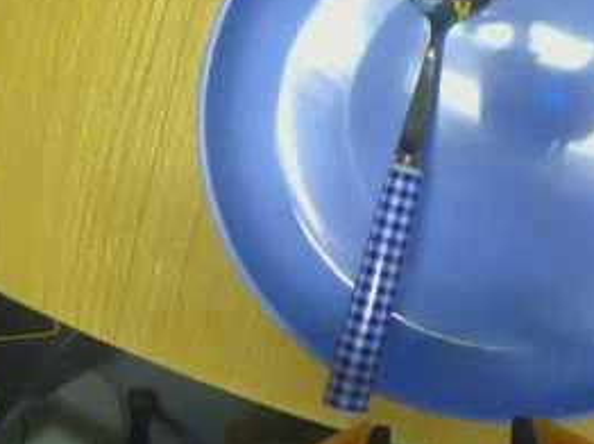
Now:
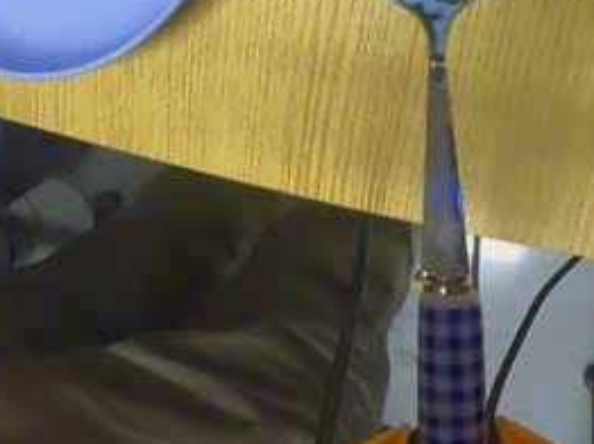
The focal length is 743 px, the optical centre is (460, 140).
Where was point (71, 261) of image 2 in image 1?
out of view
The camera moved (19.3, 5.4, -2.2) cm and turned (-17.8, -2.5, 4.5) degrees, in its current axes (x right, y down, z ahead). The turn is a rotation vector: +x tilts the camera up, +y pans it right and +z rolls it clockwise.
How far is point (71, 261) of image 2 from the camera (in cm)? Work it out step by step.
In image 1: out of view, so can't triangulate
Depth by eye ~ 47.7 cm
